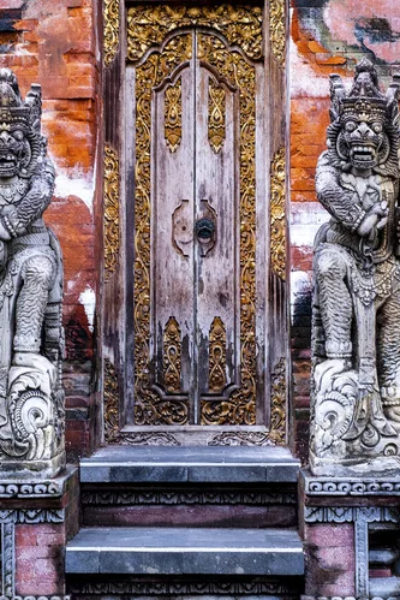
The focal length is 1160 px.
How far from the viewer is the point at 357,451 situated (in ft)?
23.2

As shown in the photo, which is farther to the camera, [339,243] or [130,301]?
[130,301]

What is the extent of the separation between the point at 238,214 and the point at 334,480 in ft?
8.62

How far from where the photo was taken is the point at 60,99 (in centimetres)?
839

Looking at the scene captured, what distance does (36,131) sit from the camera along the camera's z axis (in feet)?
23.8

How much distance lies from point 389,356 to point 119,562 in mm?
2093

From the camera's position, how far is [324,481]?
6.98m

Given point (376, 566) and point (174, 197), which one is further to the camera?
point (174, 197)

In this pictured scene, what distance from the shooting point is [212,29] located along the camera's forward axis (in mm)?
8952

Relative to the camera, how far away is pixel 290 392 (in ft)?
28.0

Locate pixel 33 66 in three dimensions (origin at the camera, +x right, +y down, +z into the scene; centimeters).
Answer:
(-122, -170, 846)

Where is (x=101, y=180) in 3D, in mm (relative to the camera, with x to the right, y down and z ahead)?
(-739, -892, 8715)

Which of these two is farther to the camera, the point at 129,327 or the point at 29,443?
the point at 129,327

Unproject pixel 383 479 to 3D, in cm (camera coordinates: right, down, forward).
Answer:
(110, 107, 697)

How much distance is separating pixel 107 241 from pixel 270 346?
4.84ft

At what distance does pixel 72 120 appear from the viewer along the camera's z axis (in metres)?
8.40

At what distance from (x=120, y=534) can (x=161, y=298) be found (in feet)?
6.57

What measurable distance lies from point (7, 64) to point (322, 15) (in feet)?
7.59

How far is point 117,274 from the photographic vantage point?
8835 mm

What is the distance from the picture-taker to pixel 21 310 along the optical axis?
7.20 meters

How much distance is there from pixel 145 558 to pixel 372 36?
13.2 feet
